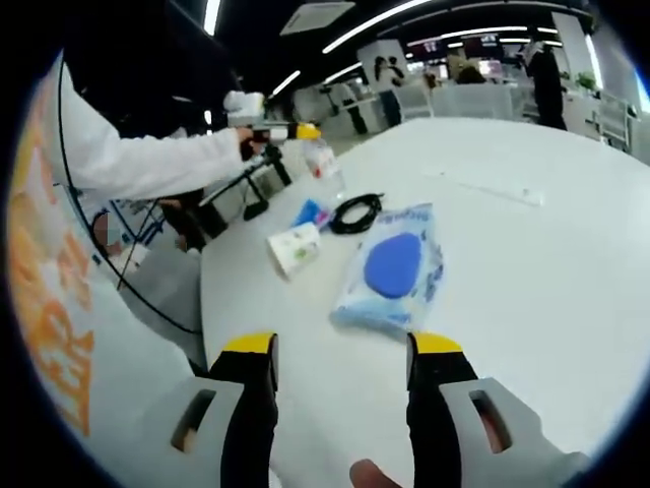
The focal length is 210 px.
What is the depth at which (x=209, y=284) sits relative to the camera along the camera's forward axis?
45.2 centimetres

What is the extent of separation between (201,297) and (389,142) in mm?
797

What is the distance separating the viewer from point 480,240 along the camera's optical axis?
253mm

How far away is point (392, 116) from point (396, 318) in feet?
11.881

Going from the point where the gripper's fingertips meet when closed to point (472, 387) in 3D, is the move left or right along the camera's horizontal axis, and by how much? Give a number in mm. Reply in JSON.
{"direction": "right", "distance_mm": 34}

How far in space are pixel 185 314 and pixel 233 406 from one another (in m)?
0.442

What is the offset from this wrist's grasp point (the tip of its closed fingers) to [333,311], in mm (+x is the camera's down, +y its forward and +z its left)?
(38, 137, 14)

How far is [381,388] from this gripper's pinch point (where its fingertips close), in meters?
0.105

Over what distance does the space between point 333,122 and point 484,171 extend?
15.023 feet

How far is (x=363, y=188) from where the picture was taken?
0.513 meters

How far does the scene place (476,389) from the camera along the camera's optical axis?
0.045 metres

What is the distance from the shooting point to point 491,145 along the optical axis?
1.480 feet

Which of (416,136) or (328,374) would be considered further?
(416,136)

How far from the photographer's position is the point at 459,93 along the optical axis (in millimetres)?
740

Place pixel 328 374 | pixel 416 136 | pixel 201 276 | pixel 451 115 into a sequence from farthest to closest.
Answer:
1. pixel 451 115
2. pixel 416 136
3. pixel 201 276
4. pixel 328 374

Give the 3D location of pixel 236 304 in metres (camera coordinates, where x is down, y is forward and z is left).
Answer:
(0.123, 0.357, 0.185)

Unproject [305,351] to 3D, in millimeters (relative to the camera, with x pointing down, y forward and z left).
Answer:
(138, 236, 37)

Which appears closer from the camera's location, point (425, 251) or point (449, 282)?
point (449, 282)

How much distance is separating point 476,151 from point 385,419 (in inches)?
23.72

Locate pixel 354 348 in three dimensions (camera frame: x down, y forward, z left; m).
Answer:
(0.122, 0.217, -0.021)

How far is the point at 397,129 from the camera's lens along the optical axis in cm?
88.2

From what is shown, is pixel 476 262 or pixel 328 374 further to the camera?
pixel 476 262

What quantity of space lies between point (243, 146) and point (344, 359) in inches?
15.75

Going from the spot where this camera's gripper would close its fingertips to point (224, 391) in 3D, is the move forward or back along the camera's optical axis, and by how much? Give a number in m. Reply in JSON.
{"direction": "back", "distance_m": 0.076}

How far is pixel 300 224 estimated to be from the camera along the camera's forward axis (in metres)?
0.436

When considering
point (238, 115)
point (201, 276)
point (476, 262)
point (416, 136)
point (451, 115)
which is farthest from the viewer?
point (451, 115)

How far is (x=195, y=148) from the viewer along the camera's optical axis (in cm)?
31.7
